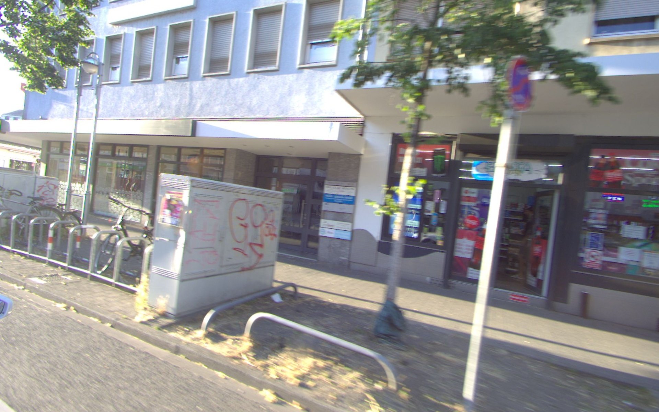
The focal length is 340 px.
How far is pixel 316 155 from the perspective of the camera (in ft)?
30.4

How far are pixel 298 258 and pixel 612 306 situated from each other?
6.61m

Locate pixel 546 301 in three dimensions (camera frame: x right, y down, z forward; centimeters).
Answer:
(417, 160, 657)

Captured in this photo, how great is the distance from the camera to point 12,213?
21.6 feet

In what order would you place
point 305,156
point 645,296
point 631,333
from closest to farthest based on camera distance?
point 631,333 → point 645,296 → point 305,156

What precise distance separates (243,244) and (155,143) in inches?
296

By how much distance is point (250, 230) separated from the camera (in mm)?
5066

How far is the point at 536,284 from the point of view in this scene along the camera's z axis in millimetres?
7110

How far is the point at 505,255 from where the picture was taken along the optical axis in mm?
13373

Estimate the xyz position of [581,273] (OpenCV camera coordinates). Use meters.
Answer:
(4.68, 1.04, 6.32)

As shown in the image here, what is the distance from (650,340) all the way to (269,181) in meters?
10.00

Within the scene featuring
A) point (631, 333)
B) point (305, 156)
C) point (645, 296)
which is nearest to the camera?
point (631, 333)

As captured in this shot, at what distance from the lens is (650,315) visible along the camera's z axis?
5888 mm

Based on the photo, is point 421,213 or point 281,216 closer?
point 281,216

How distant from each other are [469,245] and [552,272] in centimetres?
157

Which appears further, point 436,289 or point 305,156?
point 305,156

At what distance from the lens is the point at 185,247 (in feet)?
13.2

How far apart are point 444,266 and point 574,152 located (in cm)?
325

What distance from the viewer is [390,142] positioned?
803cm

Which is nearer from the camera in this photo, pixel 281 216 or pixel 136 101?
pixel 281 216

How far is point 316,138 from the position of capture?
7.15 m

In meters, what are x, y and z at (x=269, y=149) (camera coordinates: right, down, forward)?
(-1.65, -1.72, 9.14)

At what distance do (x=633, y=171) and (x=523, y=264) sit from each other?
11.4 feet
